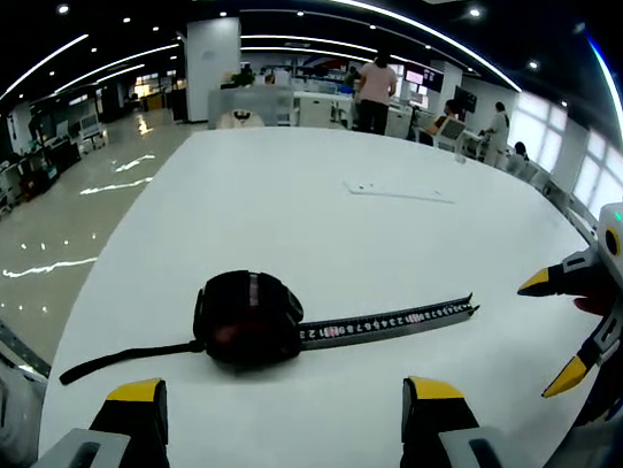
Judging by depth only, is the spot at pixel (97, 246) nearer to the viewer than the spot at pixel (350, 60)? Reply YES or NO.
YES.
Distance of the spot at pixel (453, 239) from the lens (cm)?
41 cm.
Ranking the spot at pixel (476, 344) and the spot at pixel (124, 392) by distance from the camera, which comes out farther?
The spot at pixel (476, 344).
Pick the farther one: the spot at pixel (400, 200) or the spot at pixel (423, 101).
The spot at pixel (423, 101).
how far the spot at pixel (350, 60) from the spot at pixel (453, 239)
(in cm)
634 cm.
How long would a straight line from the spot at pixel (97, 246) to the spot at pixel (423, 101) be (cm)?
461 cm.
